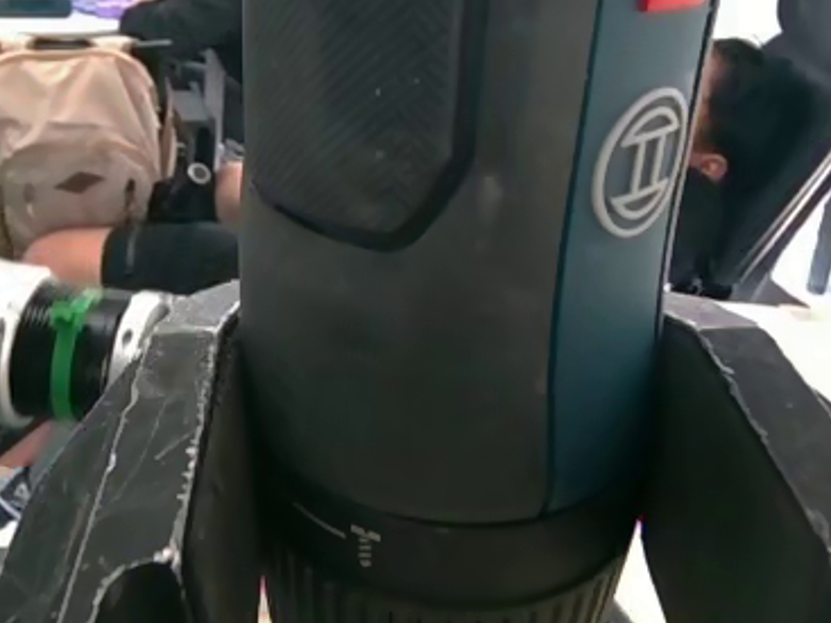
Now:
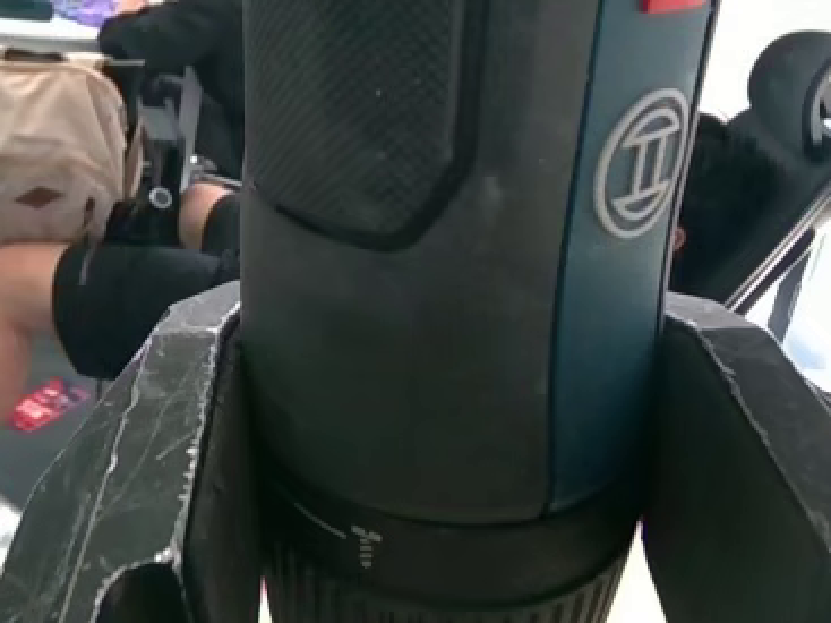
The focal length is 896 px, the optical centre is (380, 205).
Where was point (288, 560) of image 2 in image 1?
on the gripper
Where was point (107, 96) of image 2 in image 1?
[137, 77]
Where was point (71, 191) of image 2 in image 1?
[110, 174]
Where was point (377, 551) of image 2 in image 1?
on the gripper
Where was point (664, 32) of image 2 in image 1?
on the gripper
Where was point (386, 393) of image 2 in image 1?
on the gripper
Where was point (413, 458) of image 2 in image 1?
on the gripper
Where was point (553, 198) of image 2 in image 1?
on the gripper
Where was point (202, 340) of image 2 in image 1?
on the gripper
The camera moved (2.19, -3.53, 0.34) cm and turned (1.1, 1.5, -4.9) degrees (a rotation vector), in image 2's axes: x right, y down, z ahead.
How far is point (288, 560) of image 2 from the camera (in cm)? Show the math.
Same point in image 1: it moves with the camera, so can't triangulate
Estimated depth ≈ 8.2 cm
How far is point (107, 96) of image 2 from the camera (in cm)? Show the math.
Same point in image 1: (137, 77)
Lens distortion: small
Corrected for the turn = (137, 77) rotated by (-1.1, -1.5, 4.9) degrees = (124, 72)
Disparity in y = 72 - 96 = -24 px
Pixels from centre = 72 - 205 = -133 px
Depth = (focal length · move down - pixels from centre · move ahead) / disparity = (896 · (-3.53) - (-133) · 0.34) / (-24) = (-3162.88 - (-45.22)) / (-24) = -3117.66 / (-24) = 129.9 cm
